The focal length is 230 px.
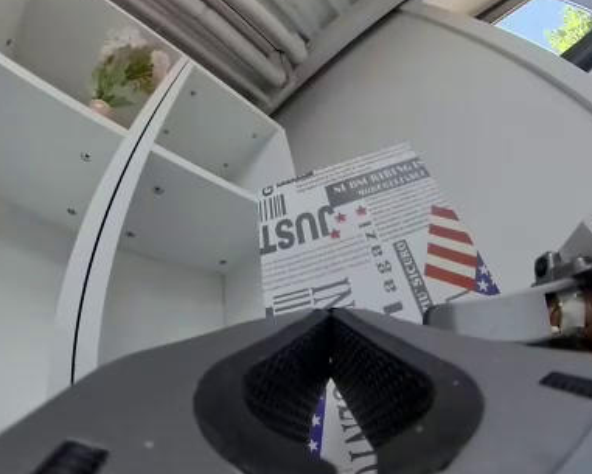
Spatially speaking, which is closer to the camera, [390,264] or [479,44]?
[390,264]

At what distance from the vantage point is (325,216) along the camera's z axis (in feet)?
0.706

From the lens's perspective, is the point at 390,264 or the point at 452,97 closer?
the point at 390,264

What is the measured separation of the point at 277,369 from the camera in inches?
3.14

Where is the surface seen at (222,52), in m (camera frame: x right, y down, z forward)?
(-0.391, -0.878, 0.913)

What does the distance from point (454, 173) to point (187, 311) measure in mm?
736

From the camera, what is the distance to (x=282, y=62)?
113.2cm

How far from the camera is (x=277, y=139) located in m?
0.570

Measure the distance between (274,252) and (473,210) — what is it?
55.9cm

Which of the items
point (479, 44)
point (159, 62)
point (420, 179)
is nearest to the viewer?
point (420, 179)

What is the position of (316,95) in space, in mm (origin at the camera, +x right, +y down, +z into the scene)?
(99, -792, 1157)

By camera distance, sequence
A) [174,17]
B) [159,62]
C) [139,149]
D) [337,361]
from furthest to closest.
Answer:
1. [174,17]
2. [159,62]
3. [139,149]
4. [337,361]

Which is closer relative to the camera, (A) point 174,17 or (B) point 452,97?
(B) point 452,97

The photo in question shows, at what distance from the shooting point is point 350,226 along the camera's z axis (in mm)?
203

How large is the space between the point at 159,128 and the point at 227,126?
1.029 ft

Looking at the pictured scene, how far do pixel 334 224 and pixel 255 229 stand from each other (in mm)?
232

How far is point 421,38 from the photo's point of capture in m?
0.731

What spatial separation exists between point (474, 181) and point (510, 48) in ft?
1.745

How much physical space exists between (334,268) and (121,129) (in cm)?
27.8

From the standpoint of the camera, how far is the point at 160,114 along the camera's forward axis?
28.1 cm

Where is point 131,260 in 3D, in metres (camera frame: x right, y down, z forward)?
(-0.300, 0.052, 0.400)

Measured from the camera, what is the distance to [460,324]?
0.406 ft

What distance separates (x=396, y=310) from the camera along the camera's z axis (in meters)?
0.157
